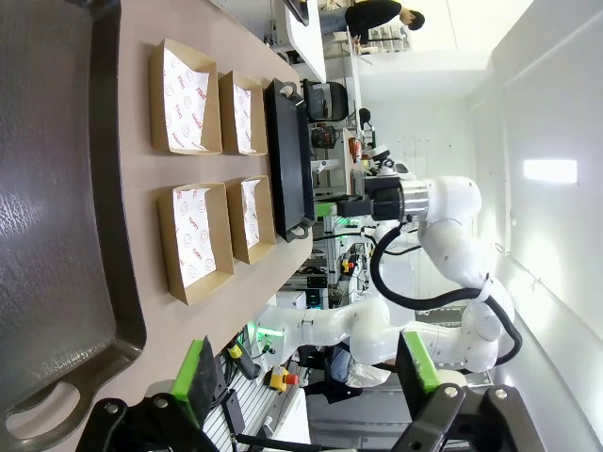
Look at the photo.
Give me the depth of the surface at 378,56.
Around 3.709 m

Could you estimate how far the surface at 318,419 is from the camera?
Around 3.569 m

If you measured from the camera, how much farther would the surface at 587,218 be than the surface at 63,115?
Around 1.723 m

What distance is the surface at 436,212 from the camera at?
Around 0.639 m

